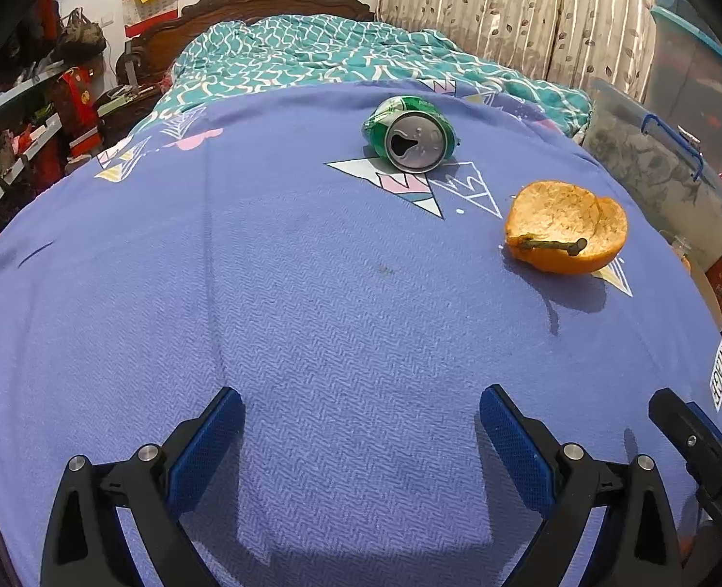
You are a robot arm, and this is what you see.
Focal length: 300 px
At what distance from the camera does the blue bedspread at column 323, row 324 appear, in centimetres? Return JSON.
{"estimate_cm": 14.2}
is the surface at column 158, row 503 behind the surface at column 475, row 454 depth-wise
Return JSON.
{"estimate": false}
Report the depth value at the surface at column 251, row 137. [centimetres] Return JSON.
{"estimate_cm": 28.8}
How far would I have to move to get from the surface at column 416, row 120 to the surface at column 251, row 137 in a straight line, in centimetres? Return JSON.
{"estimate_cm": 18.7}
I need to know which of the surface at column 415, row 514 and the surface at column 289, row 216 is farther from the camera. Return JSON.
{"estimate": "surface at column 289, row 216"}
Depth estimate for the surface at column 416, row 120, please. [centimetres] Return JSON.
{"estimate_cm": 21.6}
